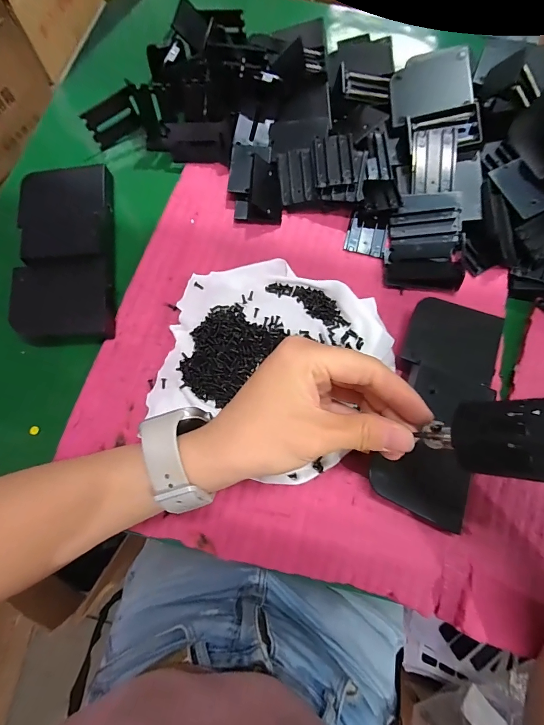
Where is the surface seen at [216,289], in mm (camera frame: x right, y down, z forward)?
(-47, -62, 300)

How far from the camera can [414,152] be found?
31.6 cm

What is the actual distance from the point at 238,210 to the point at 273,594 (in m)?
0.431

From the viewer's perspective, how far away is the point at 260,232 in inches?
12.62

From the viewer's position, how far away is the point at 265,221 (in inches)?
12.61

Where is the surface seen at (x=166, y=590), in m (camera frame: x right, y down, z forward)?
(-0.131, 0.283, 0.439)

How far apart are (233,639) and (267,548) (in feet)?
0.601

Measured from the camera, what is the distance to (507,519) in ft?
0.840

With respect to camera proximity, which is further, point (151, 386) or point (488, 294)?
point (488, 294)

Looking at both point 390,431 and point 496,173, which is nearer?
point 390,431

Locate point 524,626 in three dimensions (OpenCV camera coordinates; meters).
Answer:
(0.167, 0.175, 0.233)

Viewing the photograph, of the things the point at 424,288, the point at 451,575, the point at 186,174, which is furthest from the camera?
the point at 186,174

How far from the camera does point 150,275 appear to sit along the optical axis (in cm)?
30.3

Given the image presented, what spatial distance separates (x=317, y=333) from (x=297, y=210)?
0.400 ft

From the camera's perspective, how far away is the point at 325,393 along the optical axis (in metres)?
0.220

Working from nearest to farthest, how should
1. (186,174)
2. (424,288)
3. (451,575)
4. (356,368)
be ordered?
(356,368)
(451,575)
(424,288)
(186,174)

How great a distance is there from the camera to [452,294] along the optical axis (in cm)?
30.3

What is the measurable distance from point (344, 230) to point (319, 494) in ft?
0.751

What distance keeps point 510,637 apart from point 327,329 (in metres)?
0.241

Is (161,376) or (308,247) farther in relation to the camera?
(308,247)

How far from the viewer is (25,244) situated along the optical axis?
0.289m

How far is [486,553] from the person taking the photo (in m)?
0.248

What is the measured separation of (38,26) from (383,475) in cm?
184.2
